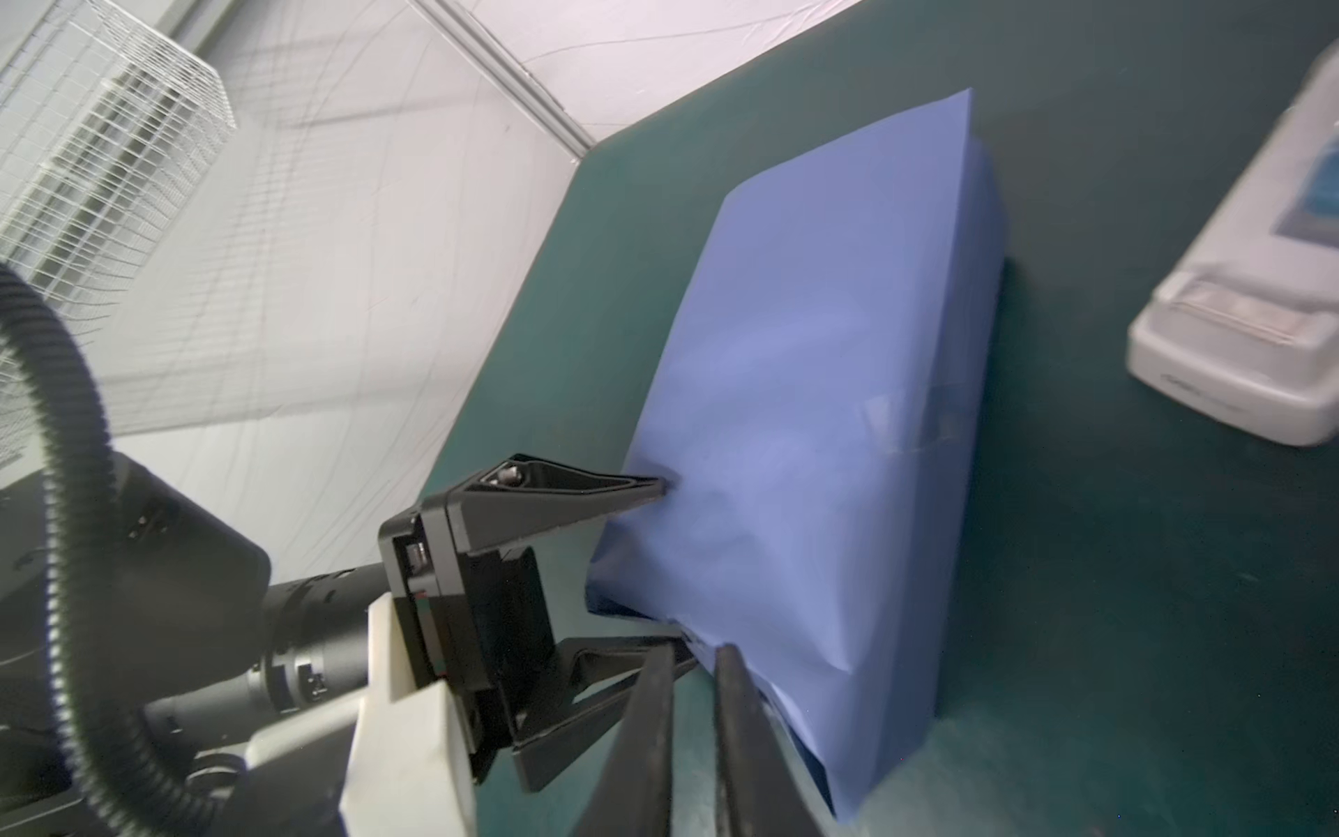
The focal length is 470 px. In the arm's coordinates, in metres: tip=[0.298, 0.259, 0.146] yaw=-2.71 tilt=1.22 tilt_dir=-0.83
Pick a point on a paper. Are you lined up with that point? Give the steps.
Paper: pixel (818, 398)
Where the gripper would land, going straight down: (819, 699)
Gap right in the image ≈ 0.019 m
Gap up in the image ≈ 0.087 m
Image right, in the arm's axes = (cos(yaw), sin(yaw)) = (cos(-2.71), sin(-2.71)) = (-0.908, -0.418)
Image up, in the arm's axes = (-sin(yaw), cos(yaw)) = (0.418, -0.908)
Move = gap right × image right + gap up × image up = 0.019 × (-0.908, -0.418) + 0.087 × (0.418, -0.908) = (0.019, -0.087) m
Goal = tip + move = (0.298, 0.259) + (0.019, -0.087) = (0.317, 0.172) m
Length of the move = √(0.019² + (-0.087)²) = 0.089 m
Lined up (within 0.02 m)? 0.089 ≥ 0.02, so no
